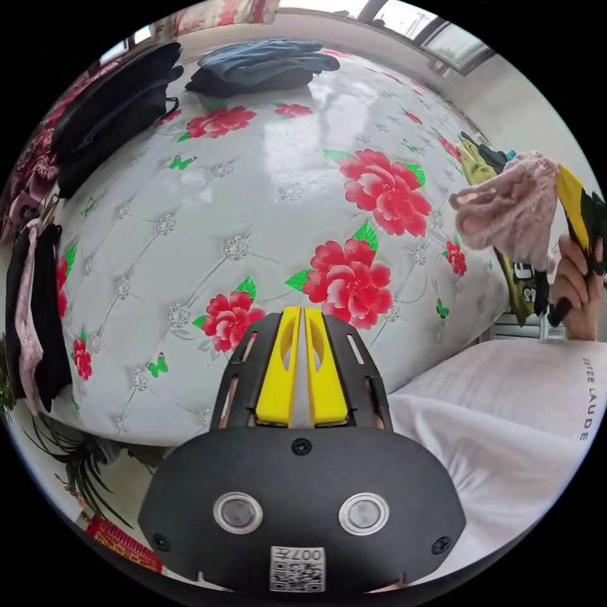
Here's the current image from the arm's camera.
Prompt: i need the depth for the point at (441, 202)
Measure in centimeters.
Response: I'd say 25.7 centimeters.

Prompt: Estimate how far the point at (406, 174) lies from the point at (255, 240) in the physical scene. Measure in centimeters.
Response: Around 30.3 centimeters.

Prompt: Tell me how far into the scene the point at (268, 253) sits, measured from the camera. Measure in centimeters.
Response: It's 20.7 centimeters away.

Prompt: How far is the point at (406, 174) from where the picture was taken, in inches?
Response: It's roughly 9.6 inches from the lens.

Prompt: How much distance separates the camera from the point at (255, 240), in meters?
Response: About 0.205 meters.

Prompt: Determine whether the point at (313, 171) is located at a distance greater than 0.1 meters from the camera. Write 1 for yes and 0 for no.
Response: 1

